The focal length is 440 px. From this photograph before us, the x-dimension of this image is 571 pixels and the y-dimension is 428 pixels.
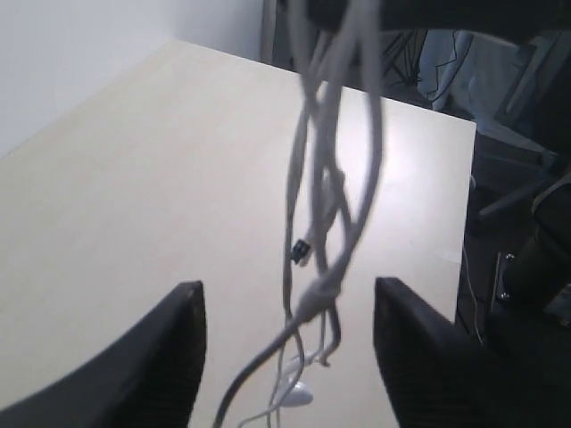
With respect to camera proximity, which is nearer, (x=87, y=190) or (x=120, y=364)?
(x=120, y=364)

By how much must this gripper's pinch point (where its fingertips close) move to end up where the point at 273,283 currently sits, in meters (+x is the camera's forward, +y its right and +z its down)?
(0.446, -0.015, 0.083)

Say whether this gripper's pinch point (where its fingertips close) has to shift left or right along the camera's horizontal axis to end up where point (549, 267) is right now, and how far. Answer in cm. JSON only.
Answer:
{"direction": "right", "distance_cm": 29.7}

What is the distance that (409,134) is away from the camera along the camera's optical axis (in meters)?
0.843

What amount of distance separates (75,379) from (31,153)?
73.3 cm

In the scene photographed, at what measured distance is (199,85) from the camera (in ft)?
2.955

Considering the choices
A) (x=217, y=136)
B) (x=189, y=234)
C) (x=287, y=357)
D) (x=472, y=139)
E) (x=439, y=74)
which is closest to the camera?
(x=287, y=357)

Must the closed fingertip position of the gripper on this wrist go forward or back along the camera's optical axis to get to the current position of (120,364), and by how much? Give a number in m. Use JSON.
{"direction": "back", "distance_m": 0.042}

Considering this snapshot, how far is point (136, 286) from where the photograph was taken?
1.786 feet

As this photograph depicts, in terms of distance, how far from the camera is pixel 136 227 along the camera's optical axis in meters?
0.611

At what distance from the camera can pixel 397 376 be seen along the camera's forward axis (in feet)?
0.330

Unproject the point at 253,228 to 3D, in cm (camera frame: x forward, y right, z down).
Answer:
(63.0, -4.3, 5.0)

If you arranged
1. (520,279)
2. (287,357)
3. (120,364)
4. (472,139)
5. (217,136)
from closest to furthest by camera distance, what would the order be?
1. (120,364)
2. (287,357)
3. (520,279)
4. (217,136)
5. (472,139)

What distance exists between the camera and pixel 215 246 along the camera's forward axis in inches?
23.64

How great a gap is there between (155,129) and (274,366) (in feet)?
1.554

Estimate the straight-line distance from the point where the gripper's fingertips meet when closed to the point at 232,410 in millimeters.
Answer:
384

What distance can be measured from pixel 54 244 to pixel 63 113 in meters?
0.300

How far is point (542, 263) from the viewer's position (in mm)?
505

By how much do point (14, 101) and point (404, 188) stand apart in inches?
24.58

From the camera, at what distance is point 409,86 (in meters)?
2.452

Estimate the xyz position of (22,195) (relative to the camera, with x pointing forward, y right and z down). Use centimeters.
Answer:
(63.7, -37.4, 0.2)

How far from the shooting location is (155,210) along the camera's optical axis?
638 mm

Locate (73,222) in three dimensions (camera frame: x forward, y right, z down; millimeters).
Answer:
(609, -289, 39)

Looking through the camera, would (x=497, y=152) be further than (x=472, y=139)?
Yes

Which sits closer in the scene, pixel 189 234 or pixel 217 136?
pixel 189 234

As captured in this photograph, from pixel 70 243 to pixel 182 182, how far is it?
0.181 meters

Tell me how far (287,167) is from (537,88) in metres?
1.114
